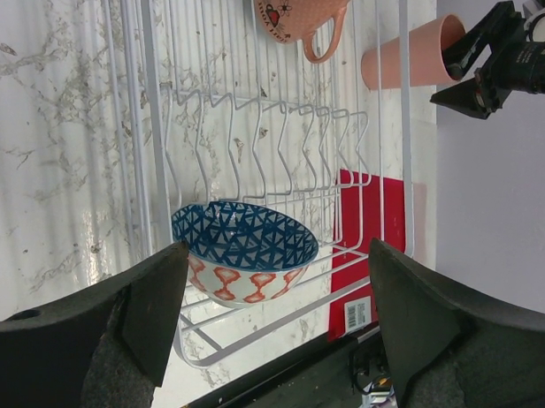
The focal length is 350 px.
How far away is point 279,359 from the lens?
42.1 cm

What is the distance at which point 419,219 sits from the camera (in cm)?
68.0

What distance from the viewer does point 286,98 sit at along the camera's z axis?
413 millimetres

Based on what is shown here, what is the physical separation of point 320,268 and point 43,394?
42.4 centimetres

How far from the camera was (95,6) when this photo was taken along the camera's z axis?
10.49 inches

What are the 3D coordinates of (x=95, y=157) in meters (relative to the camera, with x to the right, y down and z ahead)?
(-0.137, -0.036, 0.270)

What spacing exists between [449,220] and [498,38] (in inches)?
18.28

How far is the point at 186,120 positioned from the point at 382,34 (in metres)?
0.412

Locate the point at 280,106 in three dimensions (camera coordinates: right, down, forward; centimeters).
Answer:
(0.9, -11.4, 40.6)

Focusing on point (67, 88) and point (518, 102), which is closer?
point (67, 88)

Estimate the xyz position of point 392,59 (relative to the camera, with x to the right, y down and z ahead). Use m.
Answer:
(0.170, -0.205, 0.484)

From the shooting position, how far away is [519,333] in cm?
5.3

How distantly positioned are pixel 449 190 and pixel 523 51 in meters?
0.430

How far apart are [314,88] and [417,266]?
381 mm

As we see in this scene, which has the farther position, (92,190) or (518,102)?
(518,102)

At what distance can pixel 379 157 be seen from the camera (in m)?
0.557

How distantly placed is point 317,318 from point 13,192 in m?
0.370

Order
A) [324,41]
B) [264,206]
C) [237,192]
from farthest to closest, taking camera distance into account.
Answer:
1. [324,41]
2. [264,206]
3. [237,192]

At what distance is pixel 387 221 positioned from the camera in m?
0.589

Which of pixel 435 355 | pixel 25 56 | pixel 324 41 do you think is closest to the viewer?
pixel 435 355

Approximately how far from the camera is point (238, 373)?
377mm

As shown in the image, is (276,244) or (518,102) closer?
(276,244)

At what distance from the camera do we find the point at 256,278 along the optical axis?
224mm
